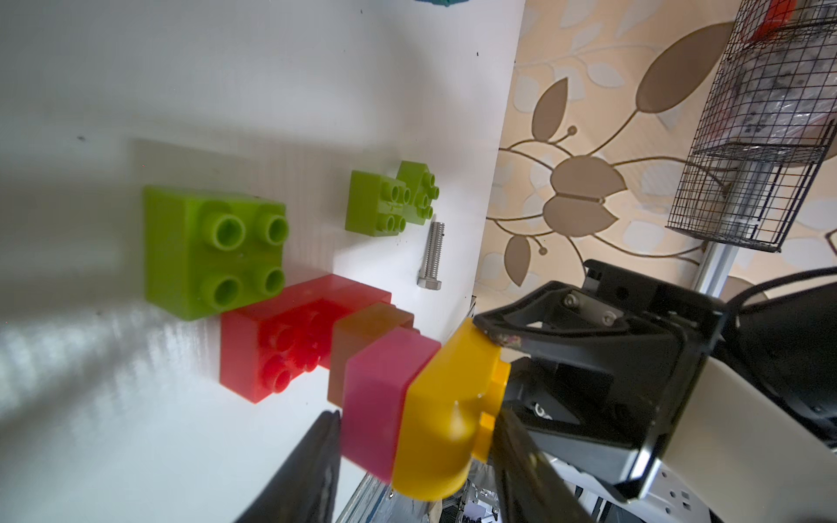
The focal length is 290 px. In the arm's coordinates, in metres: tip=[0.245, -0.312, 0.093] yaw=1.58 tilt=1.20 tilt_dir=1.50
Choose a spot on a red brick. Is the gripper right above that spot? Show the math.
Red brick: pixel (267, 348)
Where the gripper would land: (290, 375)
Gap right in the picture ≈ -0.004 m
Gap up in the picture ≈ 0.015 m
Picture right, in the arm's axes = (cos(yaw), sin(yaw)) = (cos(1.58), sin(1.58)) = (-0.009, 1.000)
Picture up, in the arm's axes = (-sin(yaw), cos(yaw)) = (-1.000, -0.009)
Move = gap right * picture right + gap up * picture up = -0.004 * (-0.009, 1.000) + 0.015 * (-1.000, -0.009) = (-0.015, -0.004) m
New position = tip + move = (0.245, -0.312) + (-0.015, -0.004) = (0.230, -0.316) m
Length of the move = sqrt((-0.015)^2 + (-0.004)^2) = 0.016 m
Lined up (within 0.02 m)? 0.016 < 0.02, so yes
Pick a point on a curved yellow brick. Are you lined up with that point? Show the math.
Curved yellow brick: pixel (448, 407)
Where the gripper would land: (290, 375)
Gap right in the picture ≈ -0.004 m
Gap up in the picture ≈ 0.019 m (measured parallel to the ground, though from here the point appears below the landing spot)
Picture right, in the arm's axes = (cos(yaw), sin(yaw)) = (cos(1.58), sin(1.58)) = (-0.009, 1.000)
Picture up, in the arm's axes = (-sin(yaw), cos(yaw)) = (-1.000, -0.009)
Move = gap right * picture right + gap up * picture up = -0.004 * (-0.009, 1.000) + 0.019 * (-1.000, -0.009) = (-0.019, -0.004) m
New position = tip + move = (0.245, -0.312) + (-0.019, -0.004) = (0.226, -0.316) m
Length of the move = sqrt((-0.019)^2 + (-0.004)^2) = 0.019 m
Lined up (within 0.02 m)? 0.019 < 0.02, so yes
